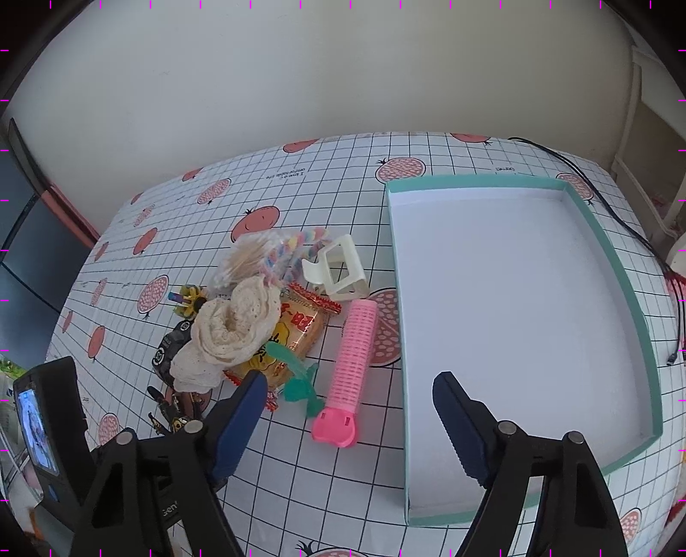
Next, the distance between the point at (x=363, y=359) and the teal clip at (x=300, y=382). roughly 1.8 inches
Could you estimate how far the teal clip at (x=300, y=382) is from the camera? roughly 6.1 inches
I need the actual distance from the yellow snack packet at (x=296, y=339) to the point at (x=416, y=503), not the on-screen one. roughly 5.9 inches
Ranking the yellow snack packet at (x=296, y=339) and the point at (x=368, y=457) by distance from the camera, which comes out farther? the yellow snack packet at (x=296, y=339)
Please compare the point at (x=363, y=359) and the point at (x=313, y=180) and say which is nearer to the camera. the point at (x=363, y=359)
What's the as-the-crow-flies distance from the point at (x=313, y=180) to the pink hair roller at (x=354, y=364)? roughly 10.7 inches
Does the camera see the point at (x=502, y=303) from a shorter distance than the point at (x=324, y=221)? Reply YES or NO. YES
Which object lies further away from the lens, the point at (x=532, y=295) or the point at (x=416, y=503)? the point at (x=532, y=295)
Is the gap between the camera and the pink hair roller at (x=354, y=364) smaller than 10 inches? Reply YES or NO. YES
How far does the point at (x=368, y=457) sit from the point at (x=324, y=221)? roughly 9.5 inches
